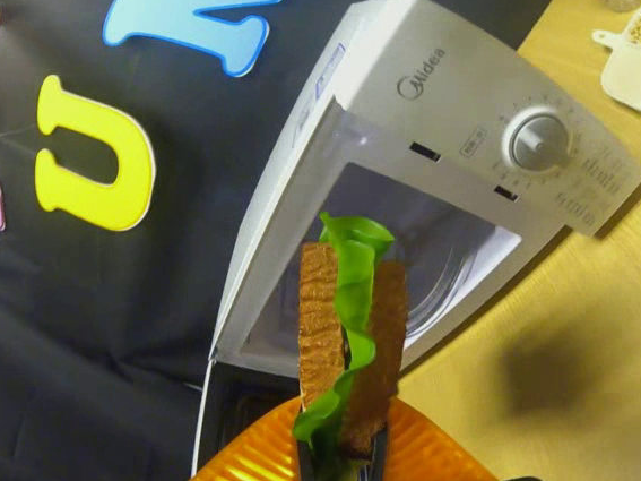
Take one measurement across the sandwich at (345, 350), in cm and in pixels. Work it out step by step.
True span: about 3.5 cm
Opposite edges: (298, 349), (401, 353)
Apparent span = sqrt((401 - 298)^2 + (353 - 349)^2) = 103 px
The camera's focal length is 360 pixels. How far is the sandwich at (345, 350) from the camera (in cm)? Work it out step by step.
Distance = focal length * true span / apparent span = 360 * 3.5 / 103 = 12.2 cm
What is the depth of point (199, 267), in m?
0.683
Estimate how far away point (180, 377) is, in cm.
82.8
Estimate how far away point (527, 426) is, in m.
0.251
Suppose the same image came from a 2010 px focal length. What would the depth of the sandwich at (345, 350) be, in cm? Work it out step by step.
Distance = focal length * true span / apparent span = 2010 * 3.5 / 103 = 68.3 cm
